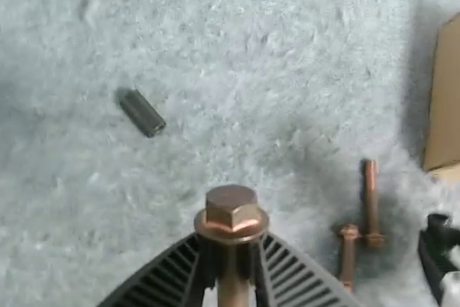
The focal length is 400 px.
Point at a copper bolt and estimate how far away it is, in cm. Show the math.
Pixel: (375, 240)
Opposite edges: (372, 160), (374, 247)
Size in the image = sqrt((374 - 372)^2 + (247 - 160)^2) = 87 px
Actual size: about 7.2 cm
Depth = focal length * actual size / size in the image = 400 * 7.2 / 87 = 33.1 cm
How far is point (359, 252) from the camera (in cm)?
31.6
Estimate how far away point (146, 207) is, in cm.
29.3
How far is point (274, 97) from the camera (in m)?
0.330
